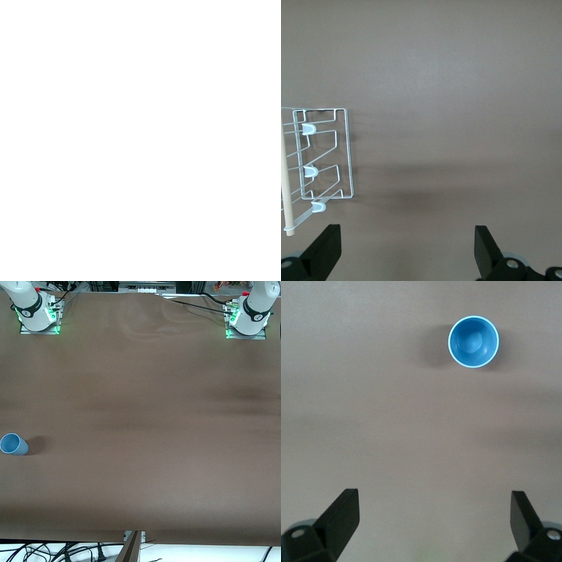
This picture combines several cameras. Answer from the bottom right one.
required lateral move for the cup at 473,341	Right.
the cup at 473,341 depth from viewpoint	503 mm.
